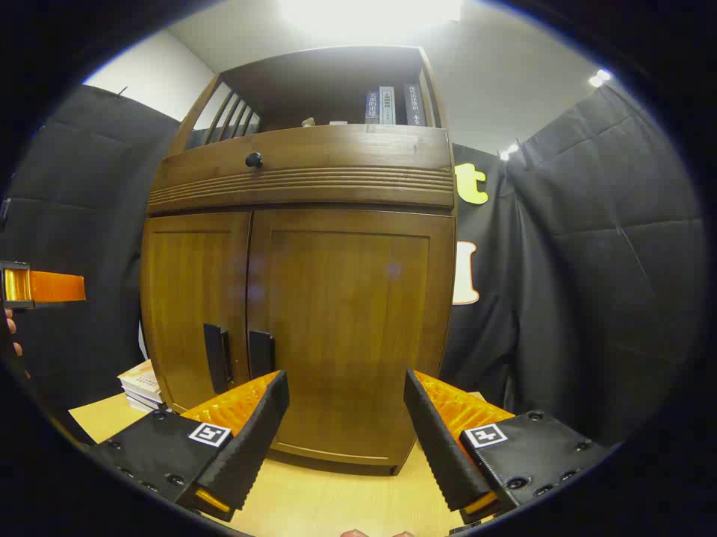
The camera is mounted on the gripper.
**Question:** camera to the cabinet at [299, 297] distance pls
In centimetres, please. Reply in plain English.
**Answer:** The z-distance from the camera to the cabinet at [299, 297] is 31.2 centimetres.

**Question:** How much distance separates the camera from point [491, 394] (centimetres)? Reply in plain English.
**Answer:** The estimated depth of point [491, 394] from the camera is 84.4 centimetres.

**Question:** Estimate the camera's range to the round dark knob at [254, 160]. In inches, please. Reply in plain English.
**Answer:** Measured from the camera, the round dark knob at [254, 160] is 11.8 inches away.

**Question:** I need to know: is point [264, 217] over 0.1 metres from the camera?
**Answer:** yes

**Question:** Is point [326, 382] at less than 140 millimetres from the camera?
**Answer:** no

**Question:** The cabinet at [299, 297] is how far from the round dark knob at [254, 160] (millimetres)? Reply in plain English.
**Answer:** Measured point to point, the round dark knob at [254, 160] and the cabinet at [299, 297] are 241 millimetres apart.

